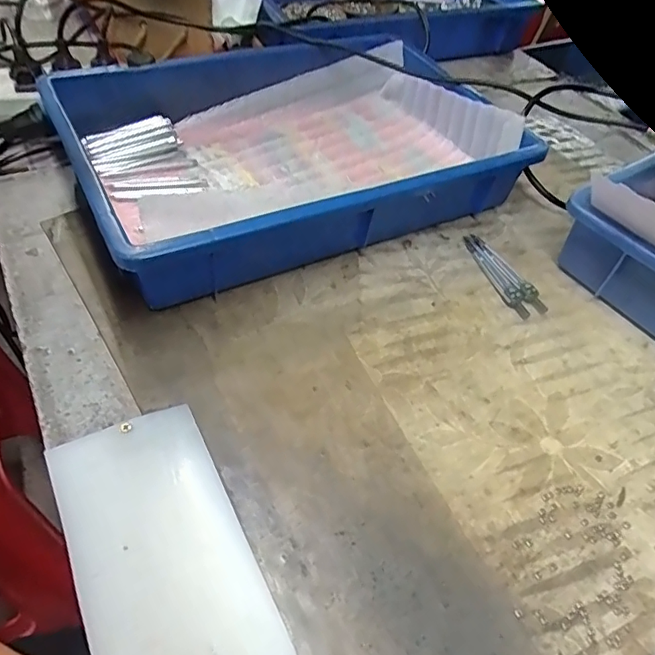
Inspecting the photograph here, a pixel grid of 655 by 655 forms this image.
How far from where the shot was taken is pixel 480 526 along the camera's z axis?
345 mm

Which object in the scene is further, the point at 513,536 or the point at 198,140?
the point at 198,140

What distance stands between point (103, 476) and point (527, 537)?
276mm

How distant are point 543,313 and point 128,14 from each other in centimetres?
53.2

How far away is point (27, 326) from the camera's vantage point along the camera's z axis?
0.398 m

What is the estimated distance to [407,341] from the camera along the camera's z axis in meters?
0.438

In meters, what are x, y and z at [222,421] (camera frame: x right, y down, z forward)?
(-0.074, 0.067, 0.369)

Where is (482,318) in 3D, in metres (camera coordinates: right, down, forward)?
(0.137, -0.008, 0.463)

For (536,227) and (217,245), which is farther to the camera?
(536,227)

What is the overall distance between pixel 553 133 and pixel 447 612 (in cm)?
58.6

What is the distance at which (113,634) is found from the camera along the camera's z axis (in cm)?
27.6

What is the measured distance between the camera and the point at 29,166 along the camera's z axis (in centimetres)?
49.7

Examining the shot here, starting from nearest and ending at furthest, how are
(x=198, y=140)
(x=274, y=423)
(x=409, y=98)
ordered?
(x=274, y=423)
(x=198, y=140)
(x=409, y=98)

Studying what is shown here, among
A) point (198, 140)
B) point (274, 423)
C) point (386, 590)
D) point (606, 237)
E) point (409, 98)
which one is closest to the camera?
point (386, 590)

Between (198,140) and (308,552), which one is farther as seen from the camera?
(198,140)

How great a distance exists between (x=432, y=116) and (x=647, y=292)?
308 millimetres

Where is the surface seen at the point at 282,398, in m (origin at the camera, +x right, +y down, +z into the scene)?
(-0.034, 0.053, 0.389)

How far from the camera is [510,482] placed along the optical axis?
0.367m

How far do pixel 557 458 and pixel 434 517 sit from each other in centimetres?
10.9

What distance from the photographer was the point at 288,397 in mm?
390

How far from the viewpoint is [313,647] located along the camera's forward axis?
0.940ft

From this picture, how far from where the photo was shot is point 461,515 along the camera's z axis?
34.8cm

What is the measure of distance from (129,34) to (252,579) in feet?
2.000
